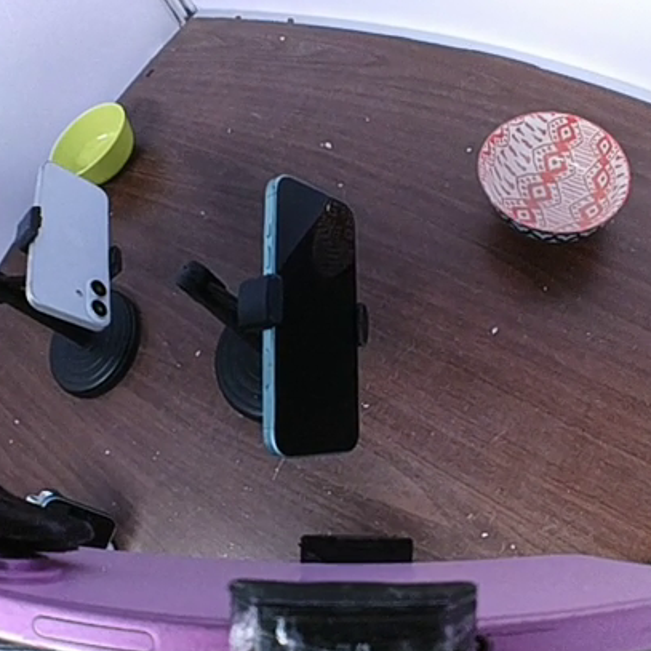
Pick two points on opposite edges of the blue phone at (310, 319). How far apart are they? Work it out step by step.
Physical span ≈ 14.4 cm
Opposite edges: (310, 186), (310, 453)
Span in the image = 453 - 186 = 267 px
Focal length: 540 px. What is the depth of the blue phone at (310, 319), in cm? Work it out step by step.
Depth = focal length × physical span / span in the image = 540 × 14.4 / 267 = 29.1 cm
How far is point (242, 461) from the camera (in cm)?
42.2
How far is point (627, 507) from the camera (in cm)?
33.3
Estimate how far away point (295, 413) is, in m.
0.27
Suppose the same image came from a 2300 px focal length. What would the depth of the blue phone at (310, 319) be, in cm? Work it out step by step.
Depth = focal length × physical span / span in the image = 2300 × 14.4 / 267 = 124.0 cm
